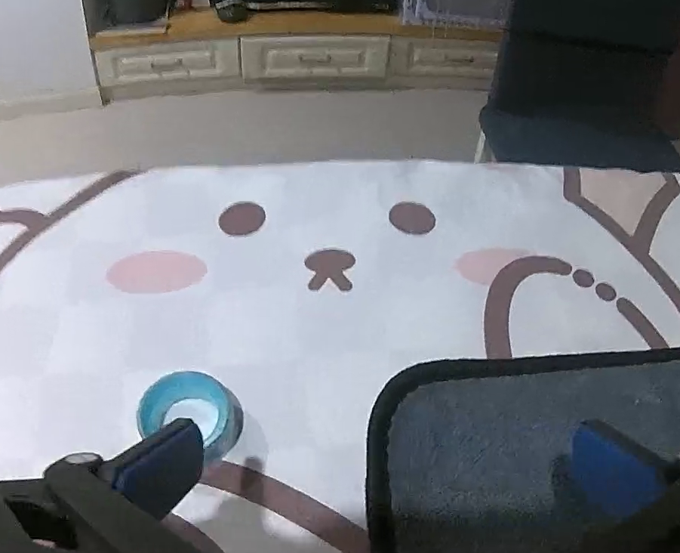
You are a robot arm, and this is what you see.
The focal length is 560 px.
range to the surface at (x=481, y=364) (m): 0.223
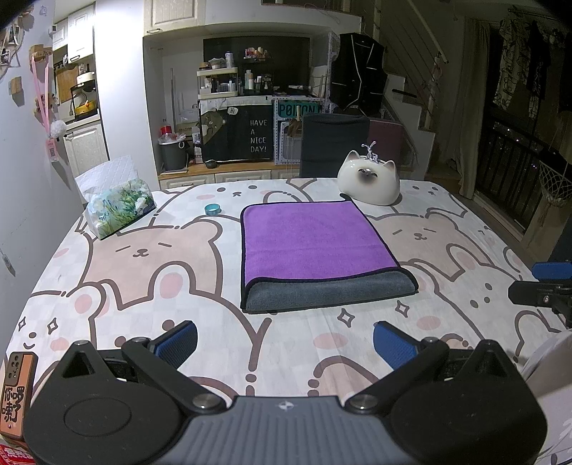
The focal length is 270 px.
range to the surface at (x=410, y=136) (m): 2.143
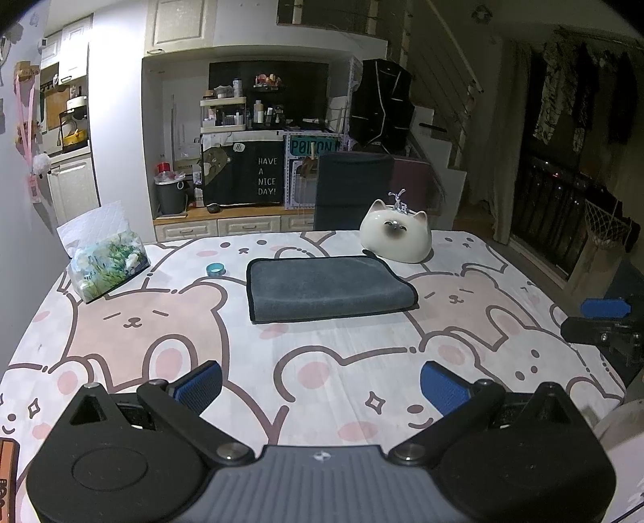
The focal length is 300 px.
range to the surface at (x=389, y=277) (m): 0.599
